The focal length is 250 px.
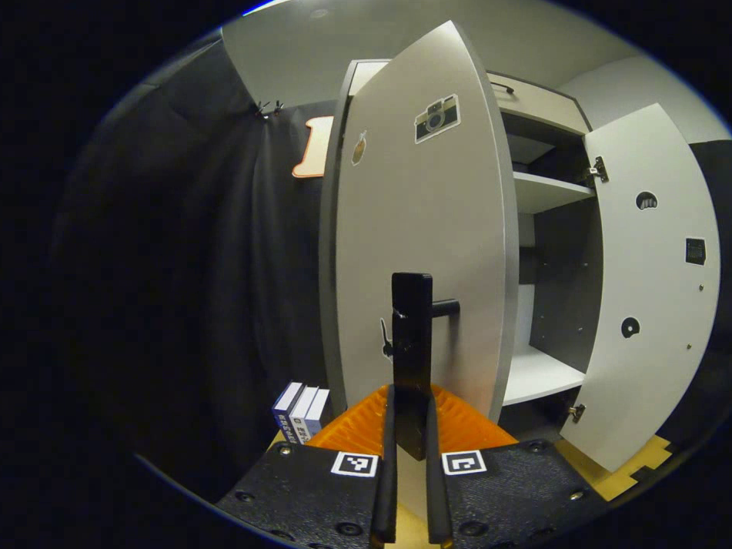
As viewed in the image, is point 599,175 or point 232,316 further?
point 232,316

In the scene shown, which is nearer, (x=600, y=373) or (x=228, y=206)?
(x=600, y=373)

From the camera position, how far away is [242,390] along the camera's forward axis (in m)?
0.624

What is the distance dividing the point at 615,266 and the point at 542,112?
1.204 feet

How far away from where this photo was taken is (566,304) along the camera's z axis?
42.8 centimetres

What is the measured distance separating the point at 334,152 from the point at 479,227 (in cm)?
27.9

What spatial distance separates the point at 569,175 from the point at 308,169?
0.757 m

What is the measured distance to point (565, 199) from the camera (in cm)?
37.6

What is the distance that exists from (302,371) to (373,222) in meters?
0.786

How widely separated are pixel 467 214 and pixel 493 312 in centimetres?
5.9

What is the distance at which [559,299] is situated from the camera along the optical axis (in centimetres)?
45.5

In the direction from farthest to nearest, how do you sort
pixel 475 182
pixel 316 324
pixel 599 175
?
pixel 316 324
pixel 599 175
pixel 475 182

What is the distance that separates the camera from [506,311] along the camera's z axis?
3.87 inches

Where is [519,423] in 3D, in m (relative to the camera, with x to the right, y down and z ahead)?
(0.379, 0.451, 0.435)

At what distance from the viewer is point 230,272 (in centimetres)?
66.3

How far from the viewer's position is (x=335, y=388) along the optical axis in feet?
1.076

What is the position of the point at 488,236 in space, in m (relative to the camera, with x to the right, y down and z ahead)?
(0.058, -0.021, 0.106)

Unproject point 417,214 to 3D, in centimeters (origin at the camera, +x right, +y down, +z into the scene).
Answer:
(3.4, -4.6, 15.8)

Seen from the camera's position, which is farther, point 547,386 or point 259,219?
point 259,219

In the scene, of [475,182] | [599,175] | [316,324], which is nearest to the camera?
[475,182]

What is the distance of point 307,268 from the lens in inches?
30.97

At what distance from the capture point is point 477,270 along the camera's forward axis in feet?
0.369

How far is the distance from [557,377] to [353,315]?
46.2 cm
